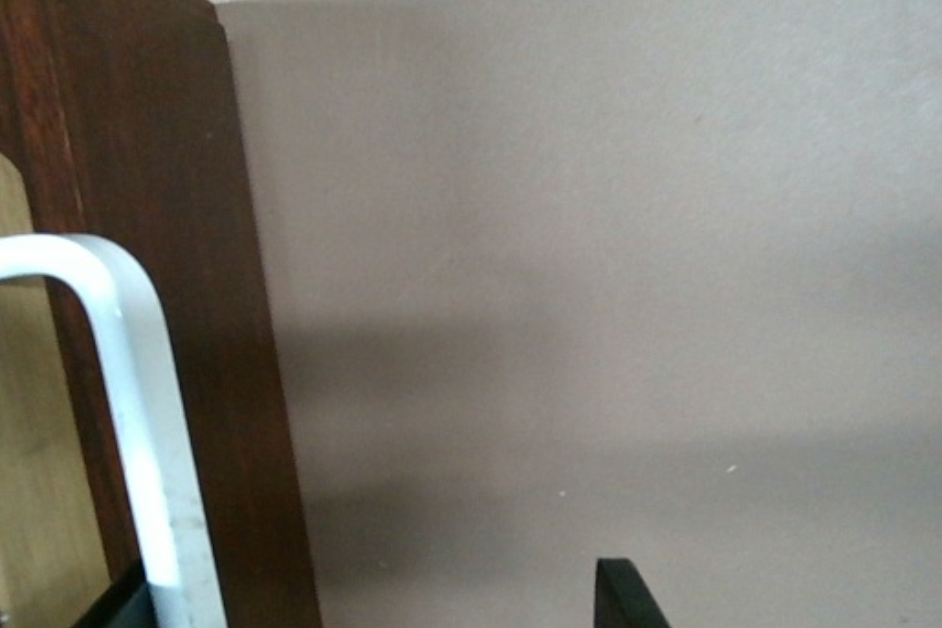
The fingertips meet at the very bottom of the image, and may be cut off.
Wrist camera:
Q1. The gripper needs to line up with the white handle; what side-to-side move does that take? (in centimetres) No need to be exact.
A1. Left by 5 cm

